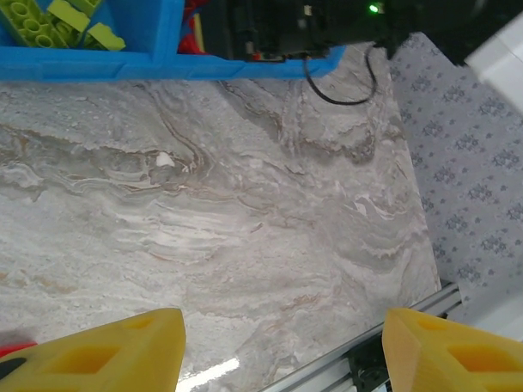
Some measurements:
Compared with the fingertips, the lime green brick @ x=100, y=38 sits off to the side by nineteen centimetres to the left.
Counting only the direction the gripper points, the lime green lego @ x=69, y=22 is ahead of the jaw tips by twenty-nine centimetres.
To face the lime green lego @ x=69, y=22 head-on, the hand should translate twenty-one centimetres to the left and nine centimetres up.
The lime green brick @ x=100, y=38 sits thirty-four centimetres from the camera.
